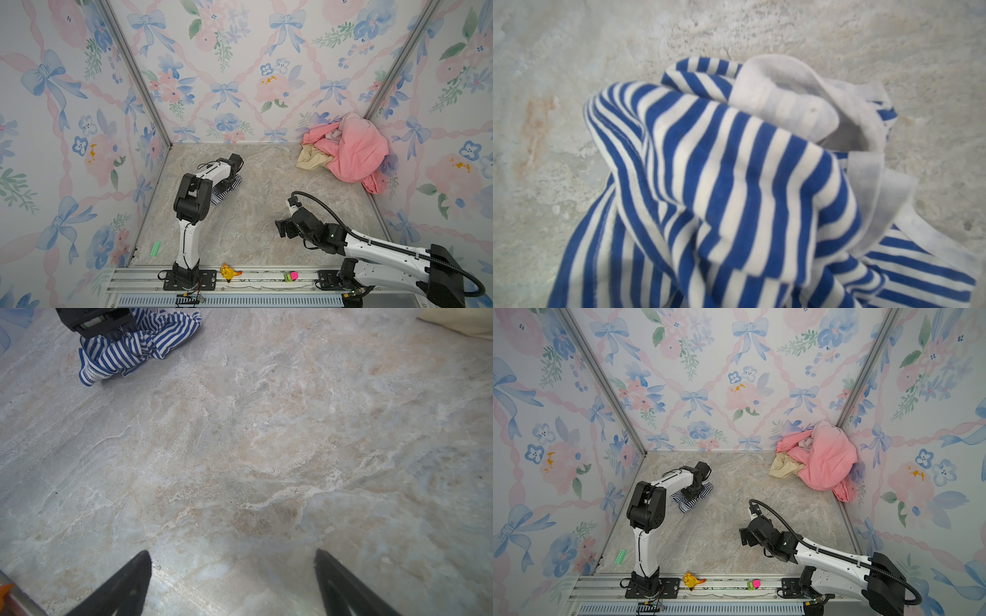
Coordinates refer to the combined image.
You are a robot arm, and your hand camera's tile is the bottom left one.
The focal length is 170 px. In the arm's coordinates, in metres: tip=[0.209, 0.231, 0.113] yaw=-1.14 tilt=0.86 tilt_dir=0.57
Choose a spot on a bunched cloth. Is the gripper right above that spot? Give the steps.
Bunched cloth: pixel (134, 348)
Going straight down, the gripper lands at: (248, 547)
Error right in the image ~ -0.171 m
Error up in the image ~ 0.276 m
Image right, in the arm's axes = (cos(yaw), sin(yaw)) = (cos(-1.14), sin(-1.14)) = (0.418, -0.909)
Image up, in the arm's axes = (-sin(yaw), cos(yaw)) = (0.909, 0.418)
Move = error right * image right + error up * image up = -0.171 * (0.418, -0.909) + 0.276 * (0.909, 0.418) = (0.179, 0.271) m
Goal = tip + move = (0.209, 0.231) + (0.179, 0.271) = (0.388, 0.502) m
Length of the move = sqrt(0.179**2 + 0.271**2) = 0.325 m
Lined up (within 0.02 m)? 0.325 >= 0.02, so no
